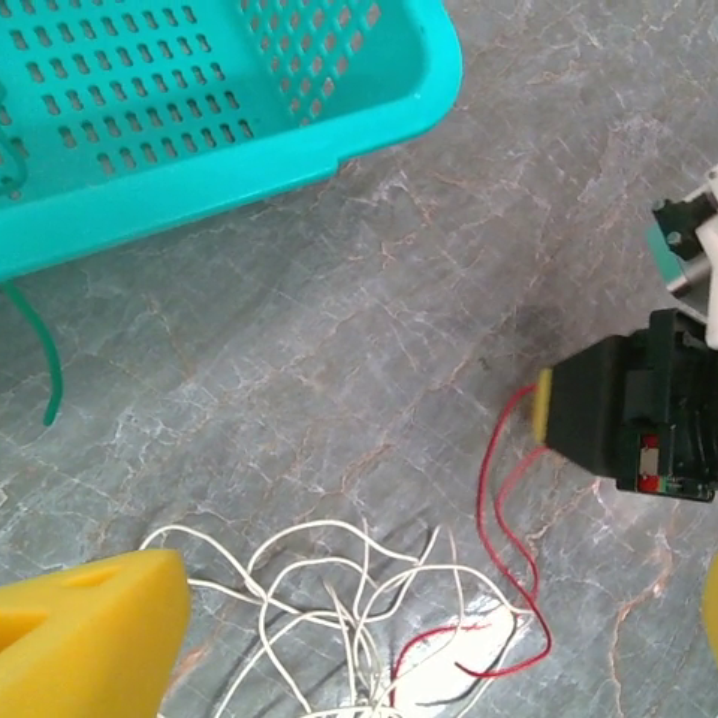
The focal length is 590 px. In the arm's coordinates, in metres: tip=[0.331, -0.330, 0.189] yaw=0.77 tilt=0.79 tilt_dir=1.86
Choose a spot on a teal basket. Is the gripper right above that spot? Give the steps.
Teal basket: at (126, 120)
Going straight down, the gripper lands at: (277, 529)
Error right in the image ~ -0.075 m
Error up in the image ~ 0.173 m
Image right, in the arm's axes = (cos(yaw), sin(yaw)) = (cos(0.77), sin(0.77)) = (0.718, 0.696)
Image up, in the arm's axes = (-sin(yaw), cos(yaw)) = (-0.696, 0.718)
Move = error right * image right + error up * image up = -0.075 * (0.718, 0.696) + 0.173 * (-0.696, 0.718) = (-0.174, 0.072) m
New position = tip + move = (0.331, -0.330) + (-0.174, 0.072) = (0.157, -0.258) m
Length of the move = sqrt((-0.174)**2 + 0.072**2) = 0.188 m
Lined up (within 0.02 m)? 0.188 >= 0.02, so no
